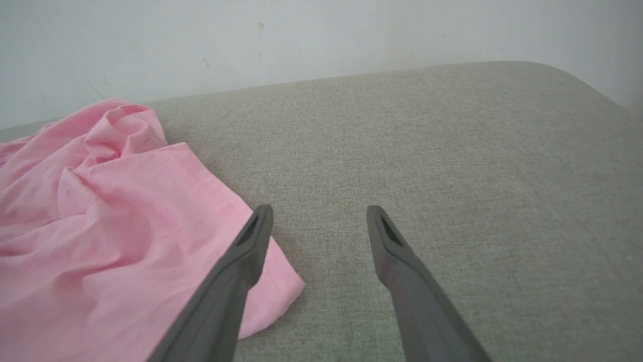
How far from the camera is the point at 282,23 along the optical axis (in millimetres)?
422

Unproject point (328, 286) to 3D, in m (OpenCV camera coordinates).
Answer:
(0.005, 0.059, 0.137)

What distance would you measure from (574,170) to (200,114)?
367mm

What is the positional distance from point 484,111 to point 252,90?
288 mm

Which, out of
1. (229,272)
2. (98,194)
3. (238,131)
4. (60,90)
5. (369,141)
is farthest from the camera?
(60,90)

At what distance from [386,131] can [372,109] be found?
0.140 feet

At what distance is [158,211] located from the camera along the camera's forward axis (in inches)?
6.47

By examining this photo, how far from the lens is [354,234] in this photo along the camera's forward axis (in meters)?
0.158

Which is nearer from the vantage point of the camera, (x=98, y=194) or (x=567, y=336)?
(x=567, y=336)

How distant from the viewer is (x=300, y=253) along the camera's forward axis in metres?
0.153

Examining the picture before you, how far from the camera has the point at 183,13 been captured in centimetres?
40.9

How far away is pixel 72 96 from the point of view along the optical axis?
20.56 inches

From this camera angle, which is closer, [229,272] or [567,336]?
[229,272]

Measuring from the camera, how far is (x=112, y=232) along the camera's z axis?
15.0 centimetres

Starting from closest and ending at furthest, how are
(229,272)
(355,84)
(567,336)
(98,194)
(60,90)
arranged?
1. (229,272)
2. (567,336)
3. (98,194)
4. (355,84)
5. (60,90)

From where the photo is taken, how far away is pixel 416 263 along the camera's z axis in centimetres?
8.0

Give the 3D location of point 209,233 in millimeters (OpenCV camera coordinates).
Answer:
(-70, 34, 157)

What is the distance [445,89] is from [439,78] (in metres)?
0.036

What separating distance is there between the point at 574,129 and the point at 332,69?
1.238 ft

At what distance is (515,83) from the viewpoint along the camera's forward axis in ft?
0.926

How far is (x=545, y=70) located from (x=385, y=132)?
27.3 cm

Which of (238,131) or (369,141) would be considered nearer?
(369,141)

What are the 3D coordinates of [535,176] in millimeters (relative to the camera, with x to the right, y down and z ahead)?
(160, -3, 179)
